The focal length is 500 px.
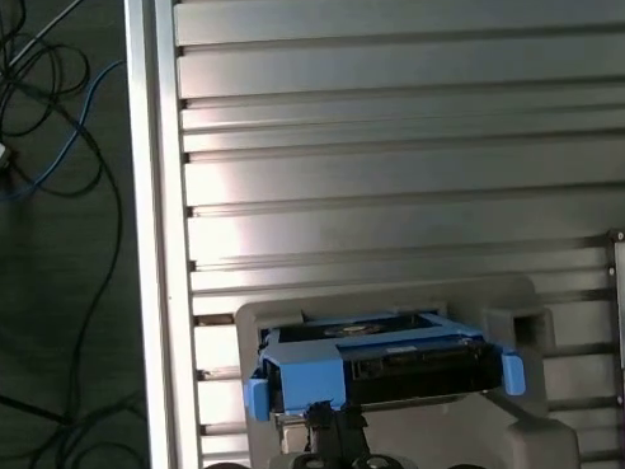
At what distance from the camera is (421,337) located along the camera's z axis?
0.24m

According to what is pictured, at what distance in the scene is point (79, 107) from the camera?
3.821 feet

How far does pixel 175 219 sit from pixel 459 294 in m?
0.21

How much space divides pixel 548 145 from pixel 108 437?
113.3 cm

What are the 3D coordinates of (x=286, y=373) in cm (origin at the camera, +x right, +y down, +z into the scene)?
(-1.1, 5.7, 20.6)

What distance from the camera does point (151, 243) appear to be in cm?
36.0

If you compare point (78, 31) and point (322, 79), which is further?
point (78, 31)

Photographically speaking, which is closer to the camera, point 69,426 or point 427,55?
point 427,55

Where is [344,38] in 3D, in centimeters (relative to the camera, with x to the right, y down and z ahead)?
(2.4, -14.4, 37.5)

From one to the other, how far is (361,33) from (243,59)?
8.9 cm

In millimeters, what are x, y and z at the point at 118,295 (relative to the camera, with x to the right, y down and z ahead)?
(-449, 141, 1147)

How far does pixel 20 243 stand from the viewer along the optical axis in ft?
3.74

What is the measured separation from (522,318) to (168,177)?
0.27m

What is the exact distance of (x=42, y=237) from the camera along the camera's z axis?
3.750ft

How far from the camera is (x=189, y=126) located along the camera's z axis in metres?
0.37

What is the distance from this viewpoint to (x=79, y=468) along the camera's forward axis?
3.708 feet

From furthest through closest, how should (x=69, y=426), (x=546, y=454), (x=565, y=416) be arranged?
(x=69, y=426)
(x=565, y=416)
(x=546, y=454)

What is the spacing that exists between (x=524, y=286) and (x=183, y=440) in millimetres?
272

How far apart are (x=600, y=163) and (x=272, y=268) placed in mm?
257

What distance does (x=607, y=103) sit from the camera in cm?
38.2

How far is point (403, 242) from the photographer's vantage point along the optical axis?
370 mm

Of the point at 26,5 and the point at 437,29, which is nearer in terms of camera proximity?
the point at 437,29

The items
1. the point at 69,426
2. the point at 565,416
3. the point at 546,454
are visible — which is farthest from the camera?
the point at 69,426
